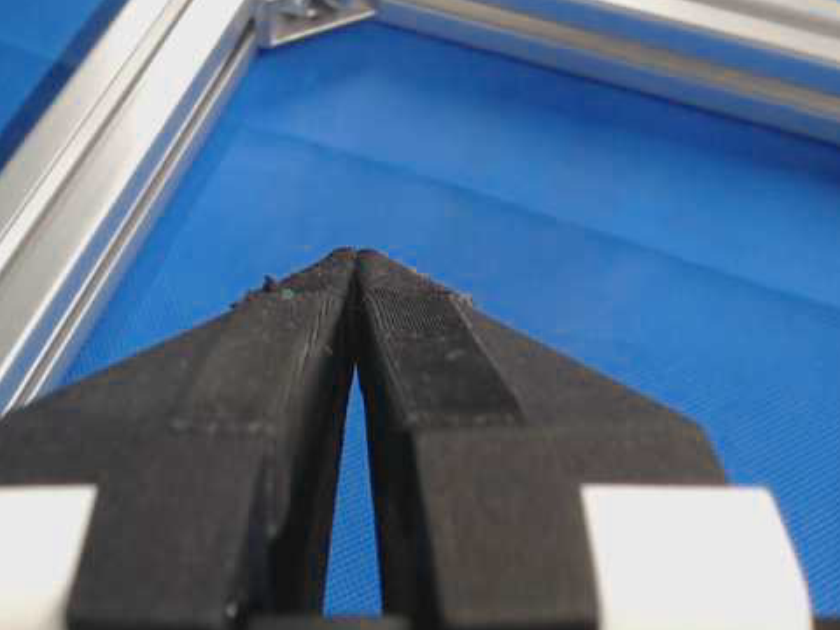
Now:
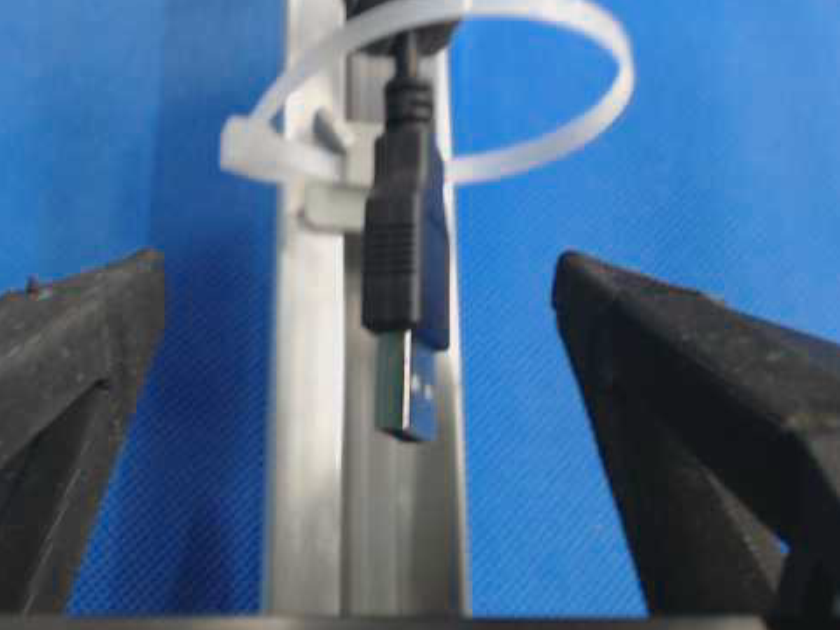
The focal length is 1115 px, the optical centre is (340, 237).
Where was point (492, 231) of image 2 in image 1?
out of view
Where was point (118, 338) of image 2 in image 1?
on the gripper
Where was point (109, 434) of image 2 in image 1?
on the gripper
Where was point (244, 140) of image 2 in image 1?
out of view
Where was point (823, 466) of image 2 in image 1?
on the gripper
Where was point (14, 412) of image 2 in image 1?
on the gripper
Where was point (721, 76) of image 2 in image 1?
out of view
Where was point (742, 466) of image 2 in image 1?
on the gripper
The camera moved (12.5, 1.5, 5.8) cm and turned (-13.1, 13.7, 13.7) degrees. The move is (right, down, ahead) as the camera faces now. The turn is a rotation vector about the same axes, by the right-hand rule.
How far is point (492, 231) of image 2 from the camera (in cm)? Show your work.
Same point in image 1: out of view, so can't triangulate
Estimated depth ≈ 21.9 cm
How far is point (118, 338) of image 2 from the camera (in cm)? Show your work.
Same point in image 1: it moves with the camera, so can't triangulate
Estimated depth ≈ 13.4 cm
